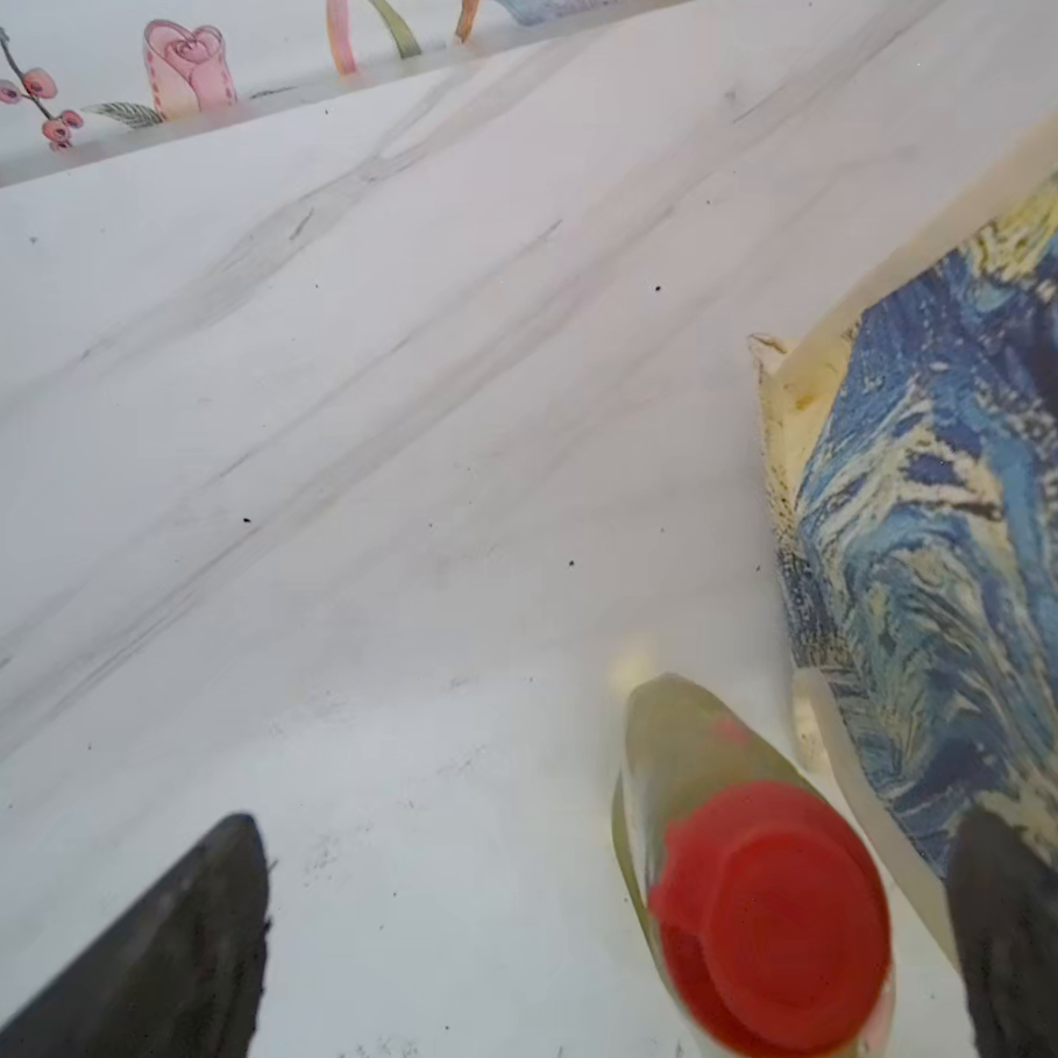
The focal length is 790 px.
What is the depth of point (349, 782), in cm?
29.1
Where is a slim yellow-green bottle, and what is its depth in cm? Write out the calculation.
Position in the image: (750, 872)
Endpoints: (646, 939), (870, 857)
Size in pixels = √((870 - 646)² + (939 - 857)²) = 239 px
True size ≈ 2.9 cm
Depth = focal length × true size / size in pixels = 790 × 2.9 / 239 = 9.6 cm
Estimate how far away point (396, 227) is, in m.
0.40
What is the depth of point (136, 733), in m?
0.30
